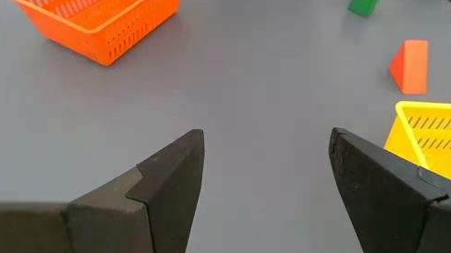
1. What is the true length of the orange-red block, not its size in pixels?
Approx. 5.8 cm.
